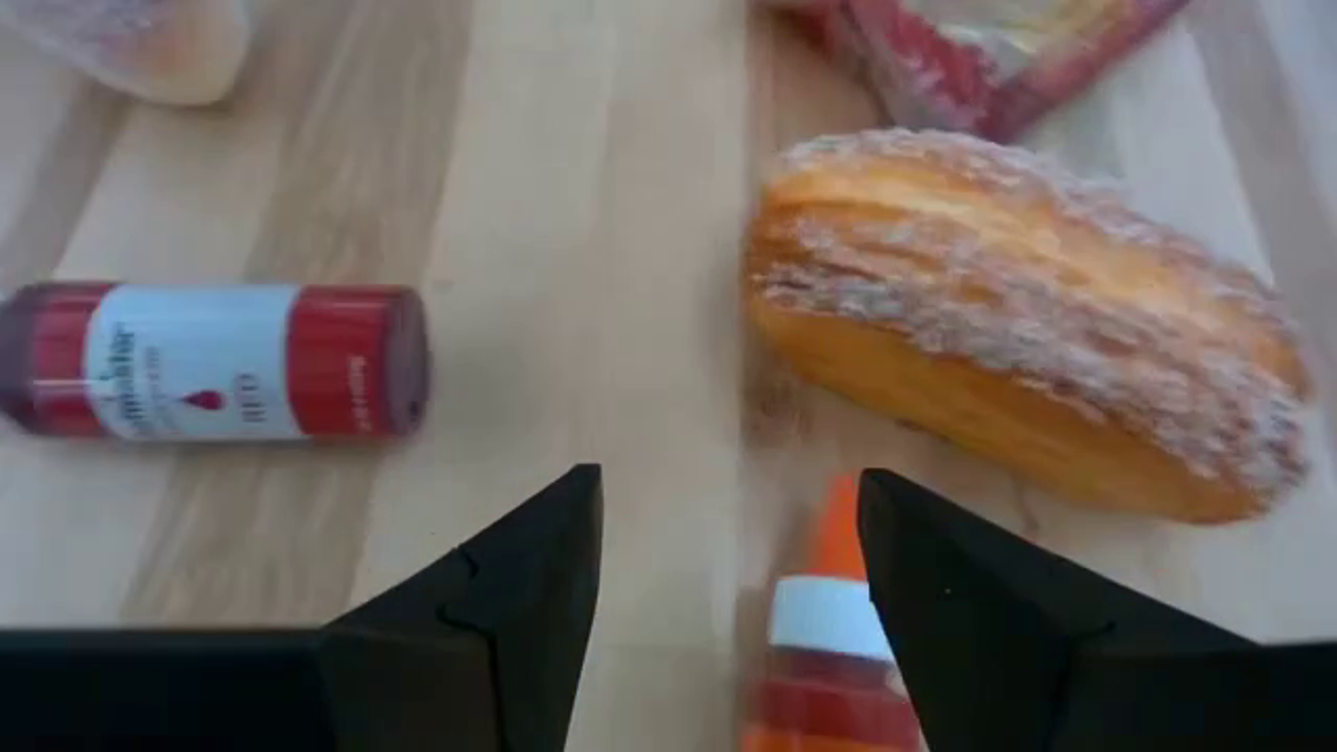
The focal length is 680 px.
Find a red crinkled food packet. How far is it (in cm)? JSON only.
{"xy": [1003, 51], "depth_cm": 22.2}
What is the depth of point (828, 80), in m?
0.231
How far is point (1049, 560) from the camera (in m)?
0.073
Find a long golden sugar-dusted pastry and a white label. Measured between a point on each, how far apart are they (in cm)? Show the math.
Long golden sugar-dusted pastry: pixel (1026, 314), depth ≈ 13.5 cm
White label: pixel (209, 360), depth ≈ 13.6 cm
Offset across the image ≈ 16.4 cm
Depth offset = 13.6 - 13.5 = 0.1 cm
Straight-line distance = sqrt(offset across the image^2 + depth offset^2) = sqrt(16.4^2 + 0.1^2) = 16.4 cm
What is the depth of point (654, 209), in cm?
20.2
